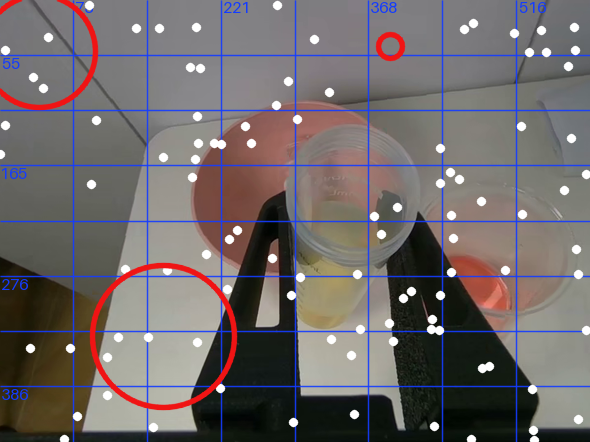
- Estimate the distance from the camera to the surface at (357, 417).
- 6.1cm
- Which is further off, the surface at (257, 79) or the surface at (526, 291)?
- The surface at (257, 79)
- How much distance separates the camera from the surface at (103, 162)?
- 49.0cm
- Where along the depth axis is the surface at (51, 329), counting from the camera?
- 127.6cm
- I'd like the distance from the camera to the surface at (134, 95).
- 39.6cm
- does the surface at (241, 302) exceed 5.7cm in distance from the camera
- Yes
